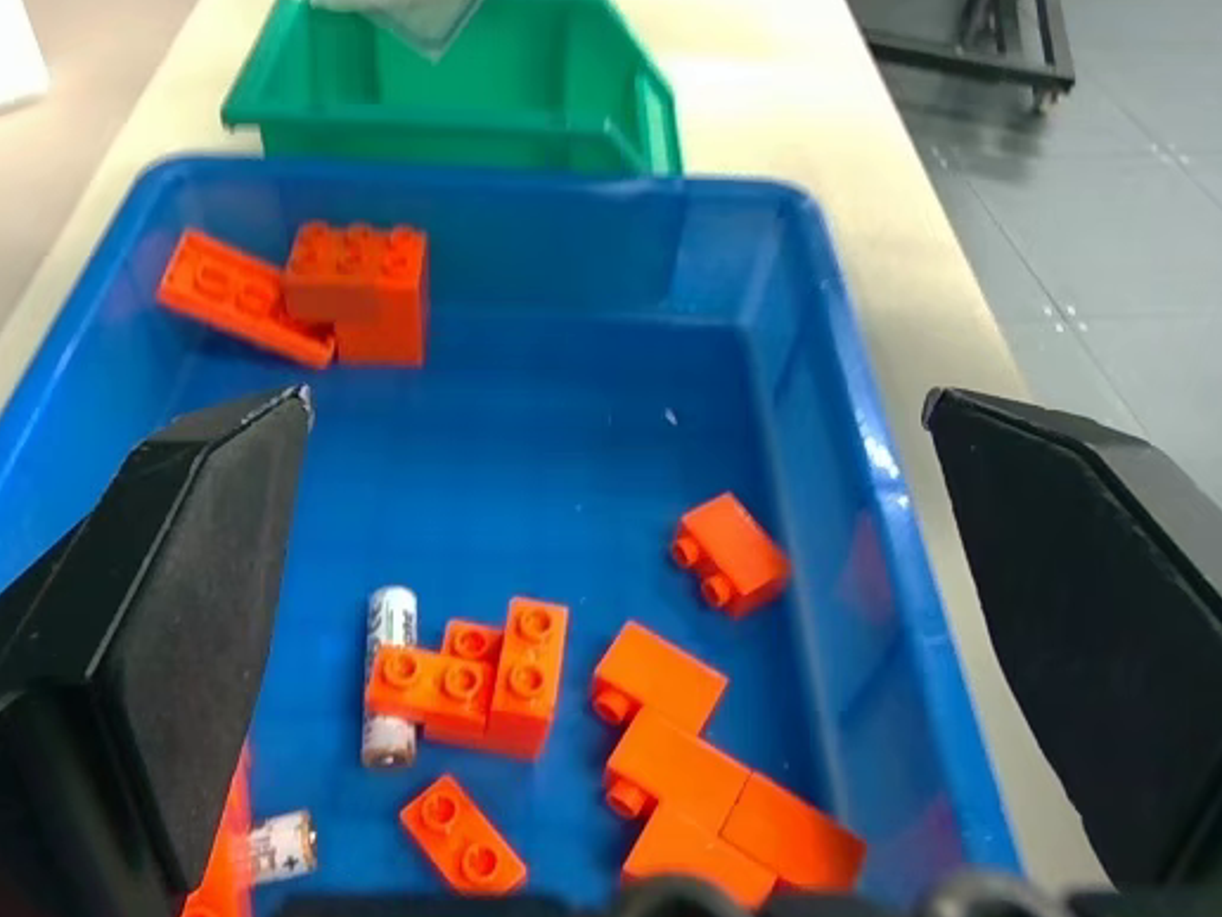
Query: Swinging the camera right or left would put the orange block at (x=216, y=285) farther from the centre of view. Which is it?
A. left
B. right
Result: B. right
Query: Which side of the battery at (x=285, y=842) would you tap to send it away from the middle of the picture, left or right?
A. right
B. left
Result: A. right
